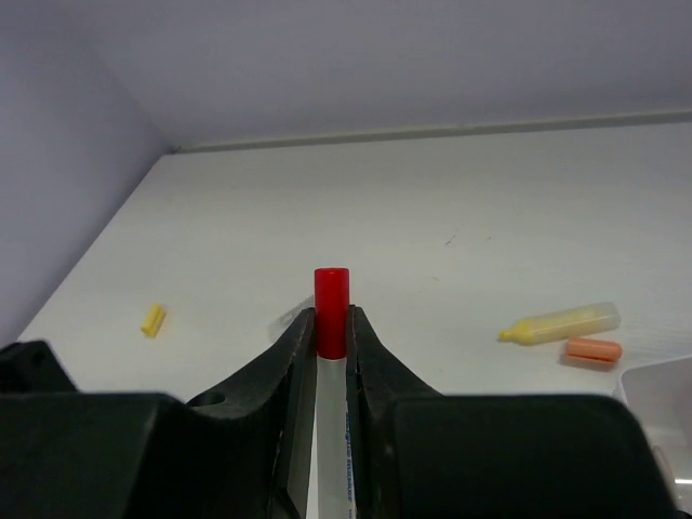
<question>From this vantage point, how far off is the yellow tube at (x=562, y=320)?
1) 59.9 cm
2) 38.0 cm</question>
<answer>2</answer>
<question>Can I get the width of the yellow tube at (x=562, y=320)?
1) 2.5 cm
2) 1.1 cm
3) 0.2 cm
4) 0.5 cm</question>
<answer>1</answer>
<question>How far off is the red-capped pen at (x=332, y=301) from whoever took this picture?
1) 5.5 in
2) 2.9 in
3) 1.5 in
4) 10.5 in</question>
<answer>1</answer>
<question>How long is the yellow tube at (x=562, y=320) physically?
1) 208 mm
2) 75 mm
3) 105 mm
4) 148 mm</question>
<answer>3</answer>
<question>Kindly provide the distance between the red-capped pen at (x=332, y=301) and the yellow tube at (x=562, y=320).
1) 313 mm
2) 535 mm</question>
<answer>1</answer>
